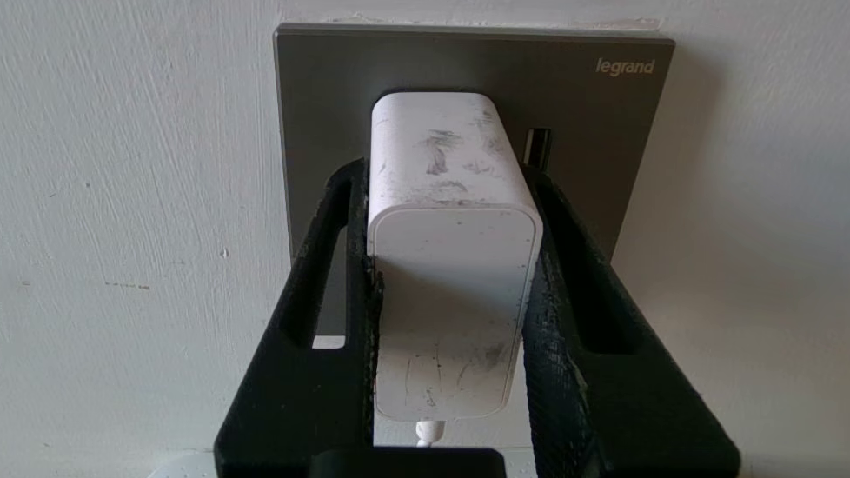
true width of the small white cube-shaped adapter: 2.8 cm
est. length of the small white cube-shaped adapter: 7.0 cm
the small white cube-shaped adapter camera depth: 9.5 cm
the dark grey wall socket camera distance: 12.8 cm
